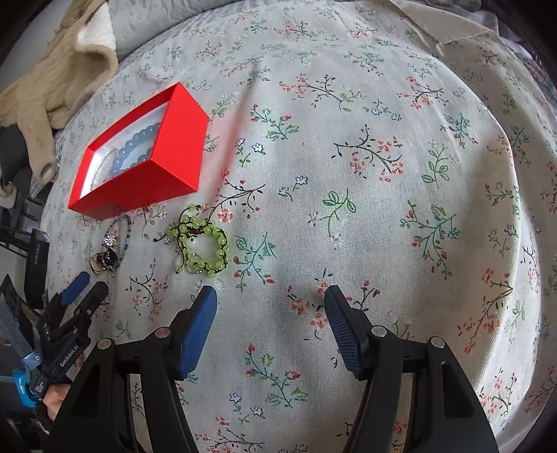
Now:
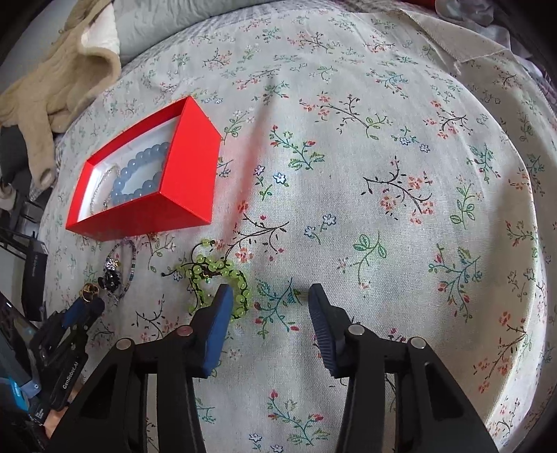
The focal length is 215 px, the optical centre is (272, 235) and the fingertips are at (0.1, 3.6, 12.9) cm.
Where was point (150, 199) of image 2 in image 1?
[143, 167]
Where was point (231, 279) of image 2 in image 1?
[213, 237]
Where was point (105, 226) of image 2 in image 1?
[104, 200]
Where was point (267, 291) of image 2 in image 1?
[245, 245]
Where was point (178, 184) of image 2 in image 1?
[168, 154]
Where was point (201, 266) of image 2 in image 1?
[187, 225]
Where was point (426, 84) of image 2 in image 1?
[402, 62]
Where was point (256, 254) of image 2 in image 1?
[235, 214]
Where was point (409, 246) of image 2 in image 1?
[379, 202]
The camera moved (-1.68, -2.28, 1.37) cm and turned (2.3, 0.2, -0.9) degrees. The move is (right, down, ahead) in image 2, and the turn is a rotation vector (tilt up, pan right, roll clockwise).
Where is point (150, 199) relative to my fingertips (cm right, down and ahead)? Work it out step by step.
Match in image 1: (143, 167)
Lens distortion: too large to triangulate
Estimated depth ≈ 11.5 cm
Right of the camera ≈ -7.5 cm
Down from the camera ≈ -2.2 cm
From the fingertips = (right, down, depth) - fingertips = (-7.5, -2.2, 11.5) - (0.1, 3.6, 12.9) = (-7.6, -5.8, -1.4) cm
Would closing now pinch that exact spot? no
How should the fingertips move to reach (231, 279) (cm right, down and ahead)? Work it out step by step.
Match in image 1: (213, 237)
Lens distortion: small
With the camera's turn undone = (213, 237) rotated by (-2.3, -0.2, 0.9) degrees = (212, 245)
Shift in y = 245 - 279 = -34 px
Pixels from centre = 245 - 235 = 10 px
Depth = (focal length × move down - pixels from centre × move ahead) / shift = (215 × (-2.28) - 10 × 1.37) / (-34) = (-490.2 - 13.7) / (-34) = -503.9 / (-34) = 14.8 cm
Right of the camera = (x - centre x) × depth / focal length = (231 - 272) × 14.8 / 215 = -2.8 cm
Down from the camera = (y - centre y) × depth / focal length = (279 - 235) × 14.8 / 215 = 3.0 cm
From the fingertips = (right, down, depth) - fingertips = (-2.8, 3.0, 14.8) - (0.1, 3.6, 12.9) = (-2.9, -0.6, 1.9) cm
Would closing now pinch that exact spot? no
